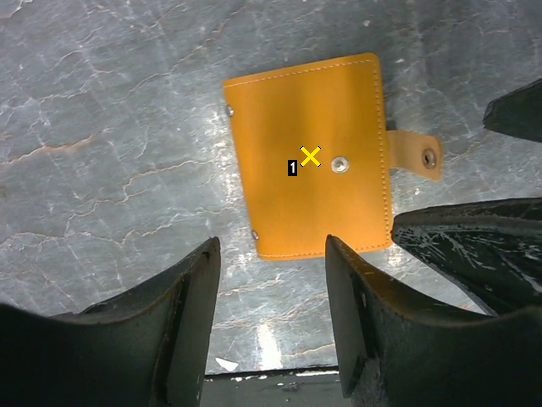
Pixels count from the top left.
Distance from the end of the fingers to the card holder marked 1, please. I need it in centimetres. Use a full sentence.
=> The separation between the fingertips and the card holder marked 1 measures 5.5cm.
